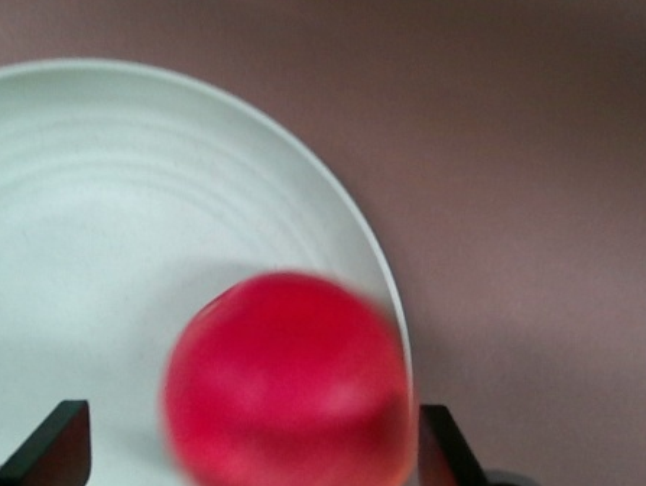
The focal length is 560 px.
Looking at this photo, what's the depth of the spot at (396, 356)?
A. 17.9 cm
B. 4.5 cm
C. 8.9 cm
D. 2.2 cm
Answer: A
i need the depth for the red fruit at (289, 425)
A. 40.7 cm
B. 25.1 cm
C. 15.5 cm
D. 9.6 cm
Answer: C
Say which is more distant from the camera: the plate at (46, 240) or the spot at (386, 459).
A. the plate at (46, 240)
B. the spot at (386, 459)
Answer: A
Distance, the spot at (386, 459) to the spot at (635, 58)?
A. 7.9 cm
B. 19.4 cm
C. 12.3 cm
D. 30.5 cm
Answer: B
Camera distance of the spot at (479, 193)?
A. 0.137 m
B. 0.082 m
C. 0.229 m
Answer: C
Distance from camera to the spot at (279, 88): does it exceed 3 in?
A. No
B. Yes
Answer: B
